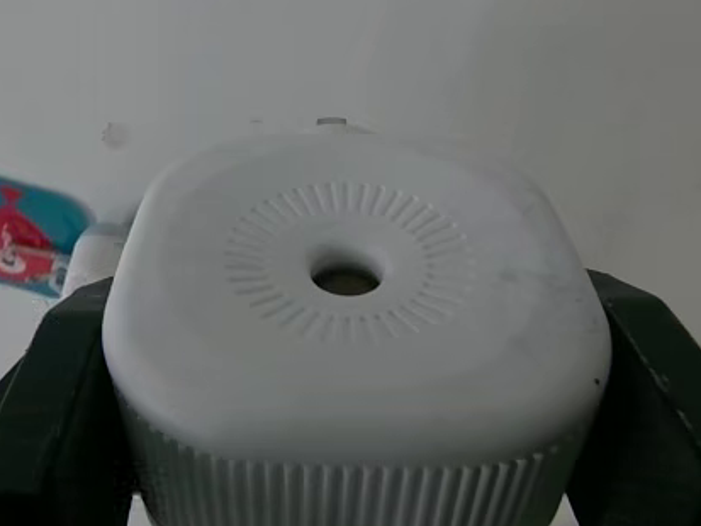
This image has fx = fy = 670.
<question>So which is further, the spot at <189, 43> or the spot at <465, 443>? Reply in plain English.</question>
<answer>The farther one is the spot at <189, 43>.</answer>
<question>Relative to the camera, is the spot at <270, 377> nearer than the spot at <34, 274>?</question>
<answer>Yes.</answer>
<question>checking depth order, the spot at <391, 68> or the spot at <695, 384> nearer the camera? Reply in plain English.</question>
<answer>The spot at <695, 384>, it seems.</answer>
